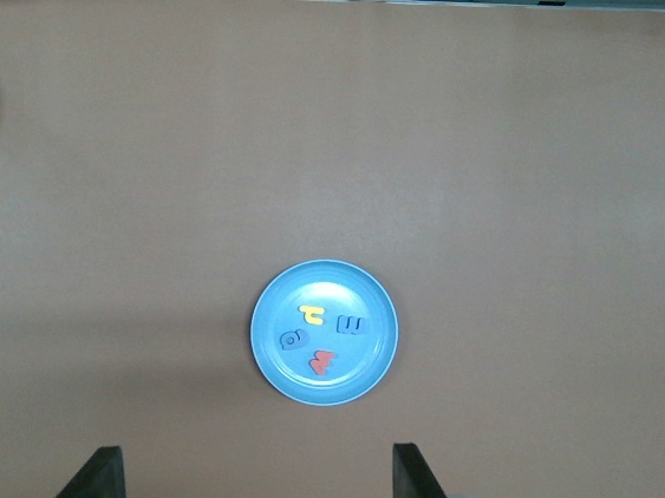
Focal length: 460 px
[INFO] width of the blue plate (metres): 0.196
